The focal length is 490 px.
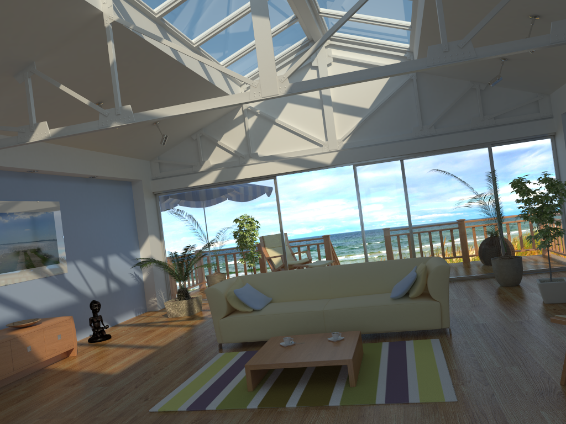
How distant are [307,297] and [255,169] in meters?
3.20

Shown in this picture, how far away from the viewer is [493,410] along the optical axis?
2827mm

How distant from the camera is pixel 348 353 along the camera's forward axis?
3602mm

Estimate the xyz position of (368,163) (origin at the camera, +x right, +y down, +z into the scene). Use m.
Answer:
(1.34, -0.77, 7.68)

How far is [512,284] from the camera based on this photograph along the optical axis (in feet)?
20.9

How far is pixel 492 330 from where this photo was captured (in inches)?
176

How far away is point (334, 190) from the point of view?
14.4 meters

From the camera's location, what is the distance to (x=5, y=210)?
5.52 m

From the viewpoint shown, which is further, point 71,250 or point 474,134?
point 474,134

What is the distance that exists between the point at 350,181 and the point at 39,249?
32.2 ft

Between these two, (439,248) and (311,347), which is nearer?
(311,347)

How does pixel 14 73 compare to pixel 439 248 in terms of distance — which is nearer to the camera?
pixel 14 73

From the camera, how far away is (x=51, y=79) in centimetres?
441

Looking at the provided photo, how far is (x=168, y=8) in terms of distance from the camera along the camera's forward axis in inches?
205

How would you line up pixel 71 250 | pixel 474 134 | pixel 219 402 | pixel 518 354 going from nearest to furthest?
pixel 219 402 → pixel 518 354 → pixel 71 250 → pixel 474 134

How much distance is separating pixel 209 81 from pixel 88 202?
8.05 ft

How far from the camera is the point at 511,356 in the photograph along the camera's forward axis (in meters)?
3.70

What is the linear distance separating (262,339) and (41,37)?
341 centimetres

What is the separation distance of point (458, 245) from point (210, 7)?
4.85 meters

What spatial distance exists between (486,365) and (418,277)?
1171 mm

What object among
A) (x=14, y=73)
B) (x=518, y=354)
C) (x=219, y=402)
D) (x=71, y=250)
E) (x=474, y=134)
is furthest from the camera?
(x=474, y=134)

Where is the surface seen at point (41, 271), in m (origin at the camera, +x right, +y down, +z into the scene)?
(-2.93, 0.72, 5.95)

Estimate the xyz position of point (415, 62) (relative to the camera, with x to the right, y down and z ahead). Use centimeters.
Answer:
(100, -113, 370)
